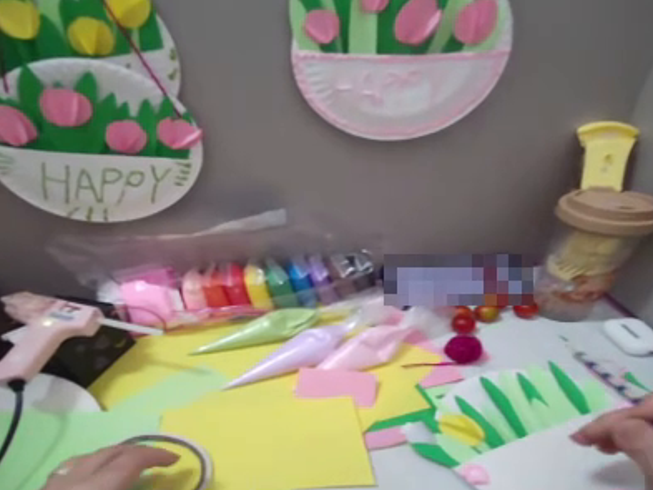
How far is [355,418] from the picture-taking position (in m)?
0.42

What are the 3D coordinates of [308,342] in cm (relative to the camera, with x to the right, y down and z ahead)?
(-1.7, 12.5, 49.0)

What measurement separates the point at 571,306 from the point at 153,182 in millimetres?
457

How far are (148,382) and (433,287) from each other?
35.1 cm

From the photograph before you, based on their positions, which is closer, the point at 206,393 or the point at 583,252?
the point at 206,393

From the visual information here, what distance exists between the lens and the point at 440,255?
0.62m

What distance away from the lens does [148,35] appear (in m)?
0.42

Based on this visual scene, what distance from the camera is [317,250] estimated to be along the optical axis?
1.953 feet

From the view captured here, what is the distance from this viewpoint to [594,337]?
1.774 feet

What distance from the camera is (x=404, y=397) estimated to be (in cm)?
44.7

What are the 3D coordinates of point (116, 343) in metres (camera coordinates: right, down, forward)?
(-0.205, 0.129, 0.492)

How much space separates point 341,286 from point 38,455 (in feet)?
1.15

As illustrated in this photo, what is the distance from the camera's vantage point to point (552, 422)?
1.364 ft

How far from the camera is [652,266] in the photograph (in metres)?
0.54

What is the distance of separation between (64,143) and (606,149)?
1.645 ft

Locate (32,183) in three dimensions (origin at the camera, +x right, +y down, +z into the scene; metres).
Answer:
(-0.248, -0.067, 0.448)

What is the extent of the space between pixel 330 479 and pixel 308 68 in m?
0.43

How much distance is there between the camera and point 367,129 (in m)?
0.49

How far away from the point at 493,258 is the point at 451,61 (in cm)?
28.9
